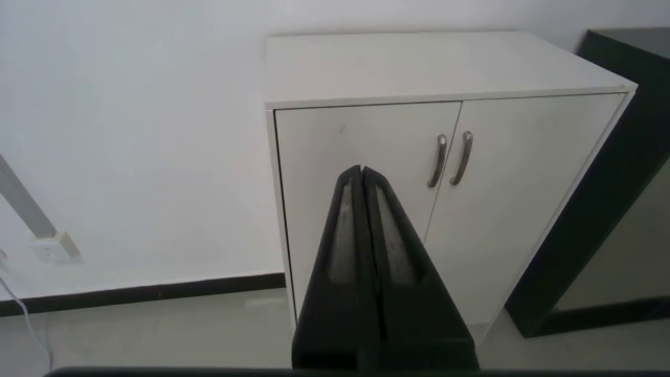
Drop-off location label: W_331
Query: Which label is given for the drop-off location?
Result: The drop-off location label is W_331.
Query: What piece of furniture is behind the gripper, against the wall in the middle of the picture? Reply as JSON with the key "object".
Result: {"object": "cabinet"}
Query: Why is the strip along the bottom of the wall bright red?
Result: The strip along the bottom of the wall isn't red; it is black.
Query: Checking: how far is the white cabinet @ column 523, row 147 from my camera right now?
Result: 506 mm or so.
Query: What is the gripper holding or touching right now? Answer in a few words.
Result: Nothing; it appears empty.
